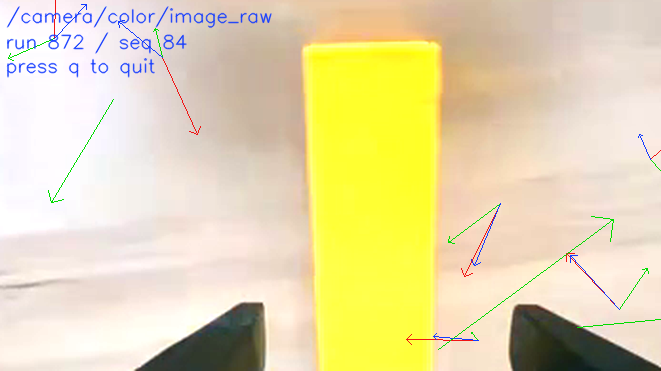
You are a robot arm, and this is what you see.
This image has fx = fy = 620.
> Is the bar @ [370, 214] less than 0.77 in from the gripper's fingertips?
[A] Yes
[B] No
[B] No
